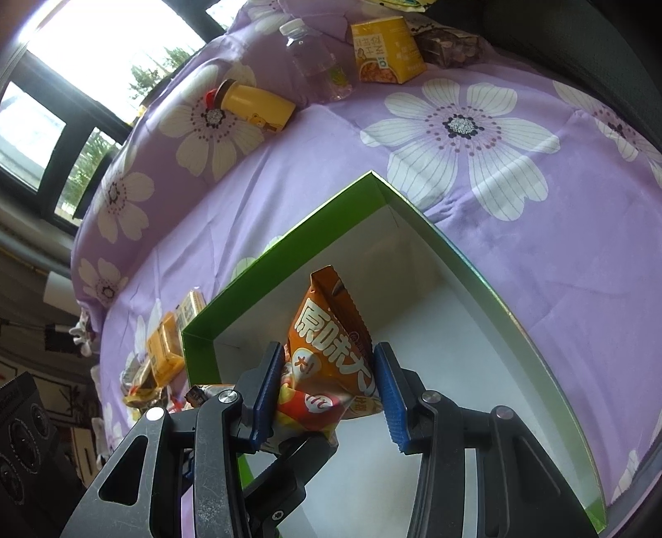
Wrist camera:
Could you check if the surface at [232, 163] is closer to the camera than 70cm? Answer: yep
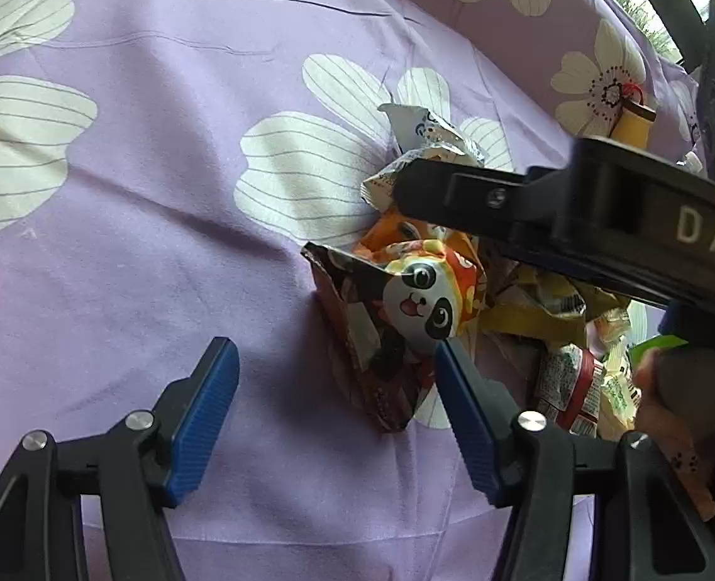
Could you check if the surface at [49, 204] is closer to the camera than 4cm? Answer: nope
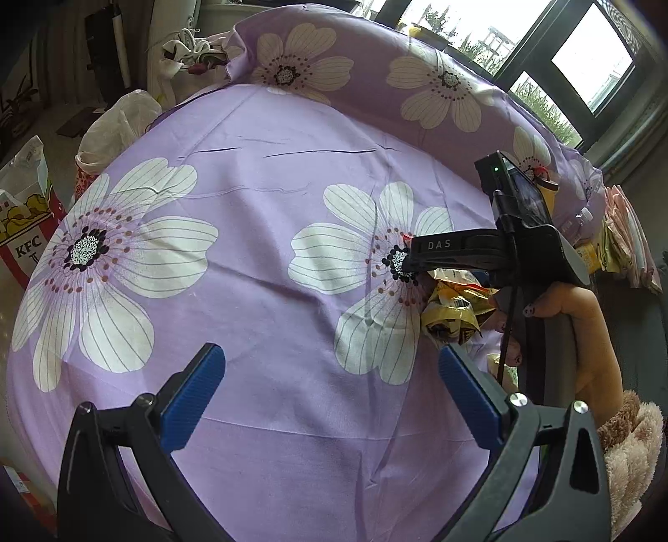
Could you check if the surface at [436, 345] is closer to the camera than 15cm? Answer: nope
